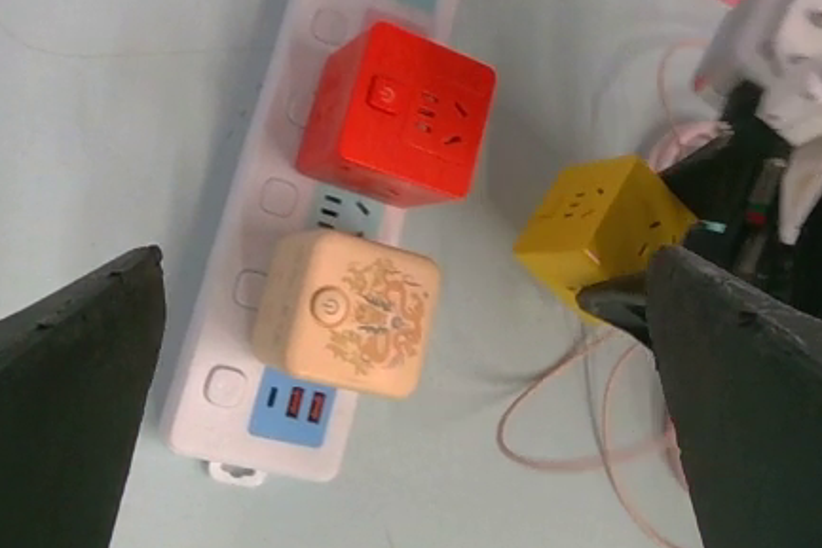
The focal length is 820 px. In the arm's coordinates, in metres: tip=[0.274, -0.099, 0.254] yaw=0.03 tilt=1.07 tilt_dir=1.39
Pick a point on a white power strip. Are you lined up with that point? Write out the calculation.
White power strip: at (253, 420)
Where the gripper would land if it went straight down: (223, 282)
Offset right in the image: about 0.014 m
Offset up in the image: about -0.057 m
Image right, in the arm's axes = (cos(yaw), sin(yaw)) = (cos(0.03), sin(0.03)) = (1.000, 0.030)
Image up, in the arm's axes = (-sin(yaw), cos(yaw)) = (-0.030, 1.000)
Move = offset right * image right + offset up * image up = 0.014 * (1.000, 0.030) + (-0.057) * (-0.030, 1.000) = (0.016, -0.057) m
Target = tip + move = (0.274, -0.099) + (0.016, -0.057) = (0.290, -0.156) m
Length of the move = sqrt(0.016^2 + (-0.057)^2) = 0.059 m
Lined up (within 0.02 m)? 0.059 >= 0.02, so no
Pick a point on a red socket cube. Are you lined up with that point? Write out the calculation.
Red socket cube: at (403, 101)
Where the gripper would land if it went straight down: (223, 282)
Offset right in the image: about 0.058 m
Offset up in the image: about 0.070 m
Image right, in the arm's axes = (cos(yaw), sin(yaw)) = (cos(0.03), sin(0.03)) = (1.000, 0.030)
Image up, in the arm's axes = (-sin(yaw), cos(yaw)) = (-0.030, 1.000)
Move = offset right * image right + offset up * image up = 0.058 * (1.000, 0.030) + 0.070 * (-0.030, 1.000) = (0.056, 0.072) m
Target = tip + move = (0.274, -0.099) + (0.056, 0.072) = (0.330, -0.027) m
Length of the move = sqrt(0.056^2 + 0.072^2) = 0.091 m
Lined up (within 0.02 m)? 0.091 >= 0.02, so no
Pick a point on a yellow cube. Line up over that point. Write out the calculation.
Yellow cube: at (610, 217)
Where the gripper would land if it went straight down: (223, 282)
Offset right in the image: about 0.161 m
Offset up in the image: about 0.028 m
Image right, in the arm's axes = (cos(yaw), sin(yaw)) = (cos(0.03), sin(0.03)) = (1.000, 0.030)
Image up, in the arm's axes = (-sin(yaw), cos(yaw)) = (-0.030, 1.000)
Move = offset right * image right + offset up * image up = 0.161 * (1.000, 0.030) + 0.028 * (-0.030, 1.000) = (0.160, 0.033) m
Target = tip + move = (0.274, -0.099) + (0.160, 0.033) = (0.434, -0.066) m
Length of the move = sqrt(0.160^2 + 0.033^2) = 0.163 m
Lined up to begin with (within 0.02 m)? 0.163 >= 0.02, so no
